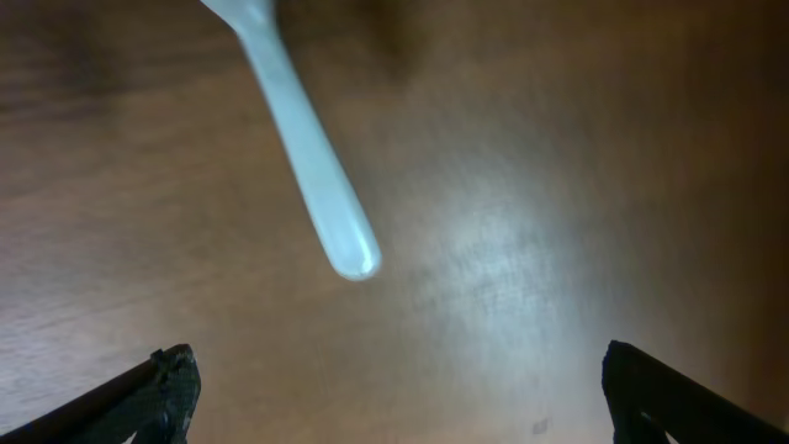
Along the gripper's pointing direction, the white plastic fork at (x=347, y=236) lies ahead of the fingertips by 2.9 inches.
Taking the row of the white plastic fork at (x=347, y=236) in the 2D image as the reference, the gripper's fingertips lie below it.
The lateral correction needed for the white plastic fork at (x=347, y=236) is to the left.
